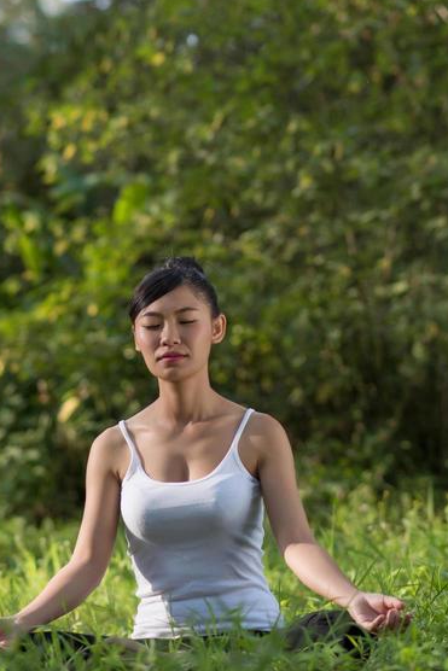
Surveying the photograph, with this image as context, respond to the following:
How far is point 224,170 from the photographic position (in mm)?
8157

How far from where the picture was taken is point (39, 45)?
16226 mm

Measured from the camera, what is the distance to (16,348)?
8.68 meters

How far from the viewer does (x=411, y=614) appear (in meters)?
3.66

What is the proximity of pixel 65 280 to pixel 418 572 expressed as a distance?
14.9 feet

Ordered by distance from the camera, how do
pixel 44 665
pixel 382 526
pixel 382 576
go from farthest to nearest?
pixel 382 526
pixel 382 576
pixel 44 665

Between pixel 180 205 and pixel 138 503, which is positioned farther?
pixel 180 205

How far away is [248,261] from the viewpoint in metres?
8.03

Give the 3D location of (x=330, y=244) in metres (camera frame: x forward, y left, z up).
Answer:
(8.07, -0.56, 0.48)

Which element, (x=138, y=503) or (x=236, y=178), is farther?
(x=236, y=178)

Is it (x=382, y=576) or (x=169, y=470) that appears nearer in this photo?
(x=169, y=470)

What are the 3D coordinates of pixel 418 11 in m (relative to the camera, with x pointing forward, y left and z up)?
(7.95, -1.02, 1.70)

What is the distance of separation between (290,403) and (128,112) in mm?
1855

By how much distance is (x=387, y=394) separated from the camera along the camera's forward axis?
27.4 ft

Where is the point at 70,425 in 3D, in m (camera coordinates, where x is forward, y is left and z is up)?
(8.45, 0.86, -0.50)

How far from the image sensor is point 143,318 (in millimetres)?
3943

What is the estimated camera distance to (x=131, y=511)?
3.87 meters

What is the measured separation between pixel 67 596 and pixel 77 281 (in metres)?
5.83

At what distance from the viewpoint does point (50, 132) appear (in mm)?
9079

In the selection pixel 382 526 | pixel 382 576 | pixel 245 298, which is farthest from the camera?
pixel 245 298

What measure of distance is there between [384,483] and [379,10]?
8.11 feet

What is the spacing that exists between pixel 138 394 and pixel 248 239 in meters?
1.15

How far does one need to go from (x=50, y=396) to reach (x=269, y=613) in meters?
5.04
